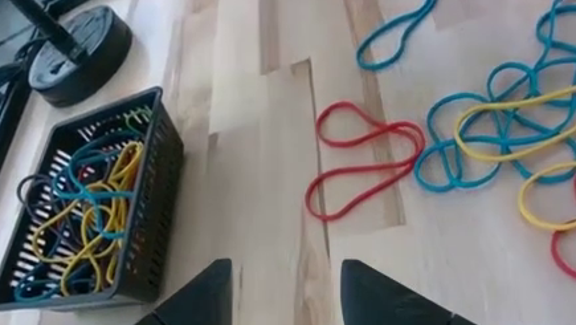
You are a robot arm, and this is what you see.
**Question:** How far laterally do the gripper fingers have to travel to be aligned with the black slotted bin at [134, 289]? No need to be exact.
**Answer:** left 0.08 meters

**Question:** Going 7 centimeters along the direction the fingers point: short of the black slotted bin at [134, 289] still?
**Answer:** yes

